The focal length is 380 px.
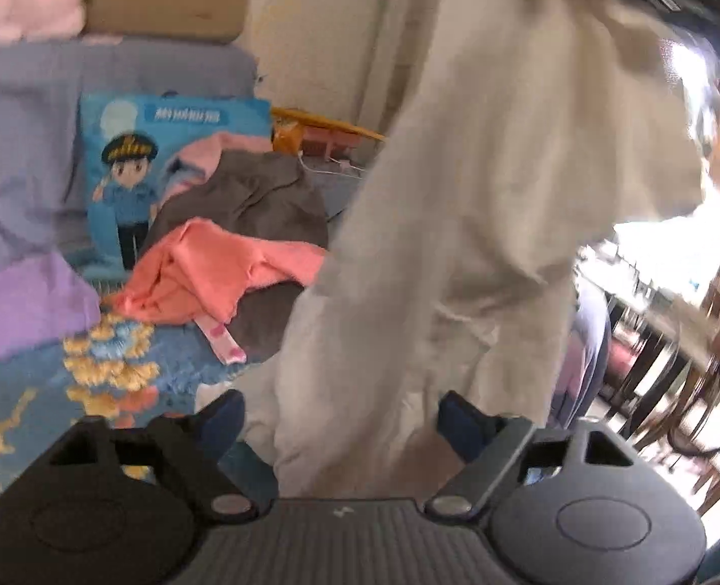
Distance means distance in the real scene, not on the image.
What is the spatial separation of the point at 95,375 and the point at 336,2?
132.3cm

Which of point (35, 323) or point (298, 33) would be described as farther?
point (298, 33)

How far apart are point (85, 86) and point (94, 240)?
32.8cm

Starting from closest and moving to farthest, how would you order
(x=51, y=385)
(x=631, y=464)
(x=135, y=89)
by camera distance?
(x=631, y=464) < (x=51, y=385) < (x=135, y=89)

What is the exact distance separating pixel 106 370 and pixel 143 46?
677 mm

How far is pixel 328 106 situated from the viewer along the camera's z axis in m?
1.256

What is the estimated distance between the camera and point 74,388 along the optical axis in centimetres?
34.2

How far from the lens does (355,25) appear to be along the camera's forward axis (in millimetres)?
1136

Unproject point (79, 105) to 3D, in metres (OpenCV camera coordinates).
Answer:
(-0.534, -0.369, 0.502)

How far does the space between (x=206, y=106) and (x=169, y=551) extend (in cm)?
83.8

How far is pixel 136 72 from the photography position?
0.583 meters

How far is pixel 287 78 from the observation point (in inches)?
41.94

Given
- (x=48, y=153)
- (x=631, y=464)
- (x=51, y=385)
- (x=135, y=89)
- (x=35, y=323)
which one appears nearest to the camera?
(x=631, y=464)

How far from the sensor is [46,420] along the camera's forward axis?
0.950 ft

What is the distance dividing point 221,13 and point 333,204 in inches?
22.98

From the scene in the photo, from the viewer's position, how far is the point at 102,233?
1.742ft

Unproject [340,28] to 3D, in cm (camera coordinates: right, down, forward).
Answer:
(-5.7, -94.5, 110.0)

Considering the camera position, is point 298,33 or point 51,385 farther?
point 298,33

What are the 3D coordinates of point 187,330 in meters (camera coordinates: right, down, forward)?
(-0.247, 0.054, 0.495)

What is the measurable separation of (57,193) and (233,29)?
563 mm

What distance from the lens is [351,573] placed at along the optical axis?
0.142ft

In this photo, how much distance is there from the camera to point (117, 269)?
0.547 m

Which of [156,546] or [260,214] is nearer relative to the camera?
[156,546]
